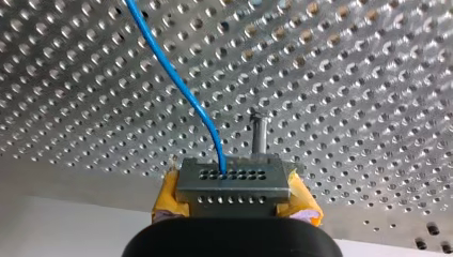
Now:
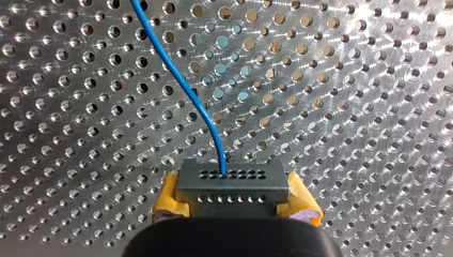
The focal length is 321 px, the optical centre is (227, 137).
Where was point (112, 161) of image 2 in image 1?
[122, 105]
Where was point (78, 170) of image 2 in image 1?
[90, 112]
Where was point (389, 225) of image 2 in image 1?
[394, 192]
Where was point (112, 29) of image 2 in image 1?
out of view
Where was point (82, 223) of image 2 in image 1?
[99, 154]
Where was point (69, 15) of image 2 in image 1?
out of view
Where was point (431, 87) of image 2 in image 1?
out of view
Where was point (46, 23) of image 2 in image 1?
out of view
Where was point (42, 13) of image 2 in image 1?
out of view
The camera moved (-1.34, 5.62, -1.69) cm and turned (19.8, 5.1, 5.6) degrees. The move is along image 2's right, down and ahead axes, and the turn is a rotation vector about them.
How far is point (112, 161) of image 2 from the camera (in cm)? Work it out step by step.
In image 1: (122, 105)
Lens distortion: small
With the camera's turn undone = (122, 105) rotated by (-19.8, -5.1, -5.6) degrees = (88, 231)
Shift in y = 231 - 161 = 70 px
Pixels from centre = 231 - 137 = 94 px
Depth = (focal length * move down - pixels from centre * move ahead) / shift = (321 * 5.62 - 94 * (-1.69)) / 70 = (1804.02 - (-158.86)) / 70 = 1962.88 / 70 = 28.0 cm
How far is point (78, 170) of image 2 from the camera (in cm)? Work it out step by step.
In image 1: (90, 112)
Lens distortion: small
With the camera's turn undone = (90, 112) rotated by (-19.8, -5.1, -5.6) degrees = (52, 243)
Shift in y = 243 - 170 = 73 px
Pixels from centre = 243 - 137 = 106 px
Depth = (focal length * move down - pixels from centre * move ahead) / shift = (321 * 5.62 - 106 * (-1.69)) / 73 = (1804.02 - (-179.14)) / 73 = 1983.16 / 73 = 27.2 cm
